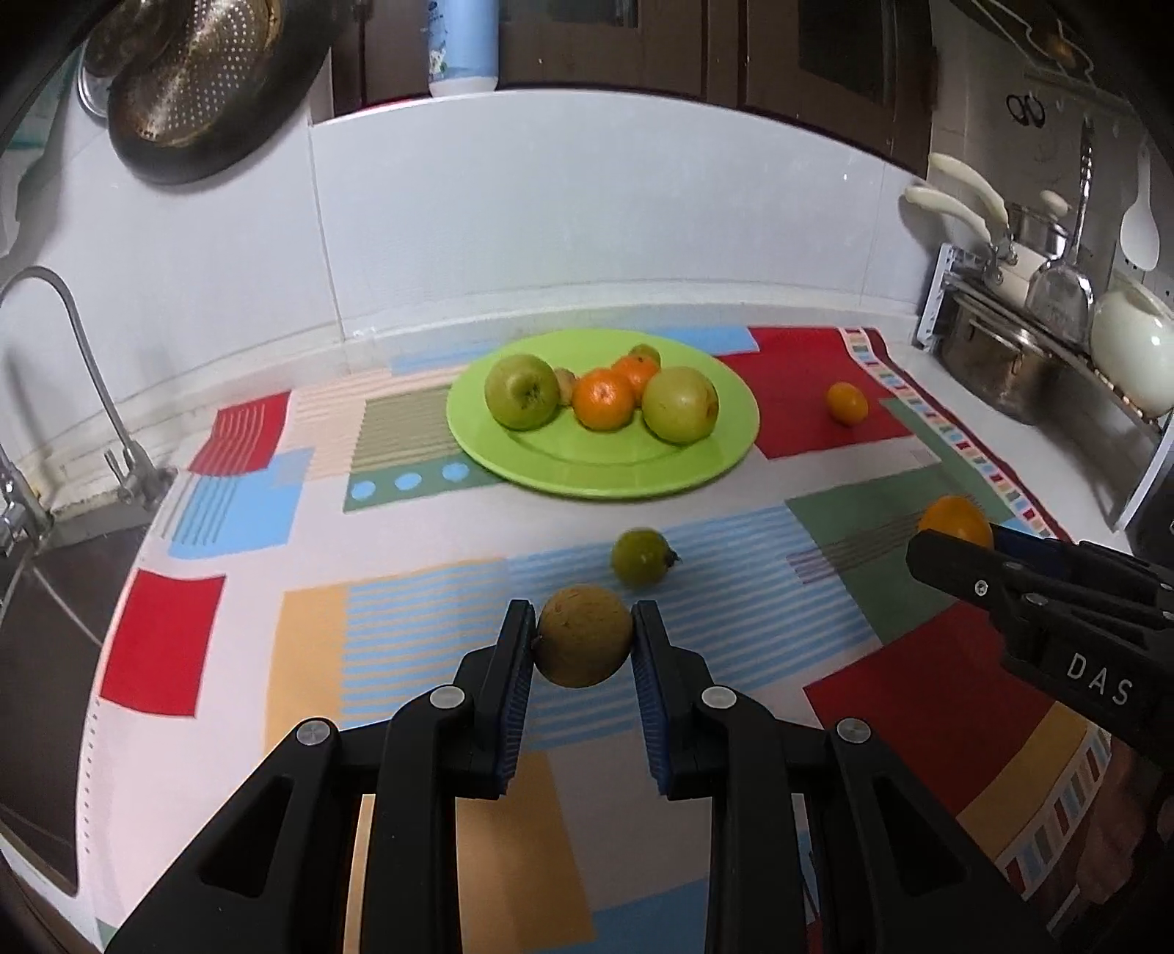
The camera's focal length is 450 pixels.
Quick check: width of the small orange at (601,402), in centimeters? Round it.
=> Around 4 cm, I'd say.
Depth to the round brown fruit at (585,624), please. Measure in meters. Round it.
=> That's 0.10 m.
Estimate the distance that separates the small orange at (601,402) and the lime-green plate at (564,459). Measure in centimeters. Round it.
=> The distance is about 4 cm.
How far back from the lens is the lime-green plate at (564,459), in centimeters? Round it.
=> Close to 28 cm.
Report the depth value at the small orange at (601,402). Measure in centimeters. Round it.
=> The camera is 28 cm from the small orange at (601,402).
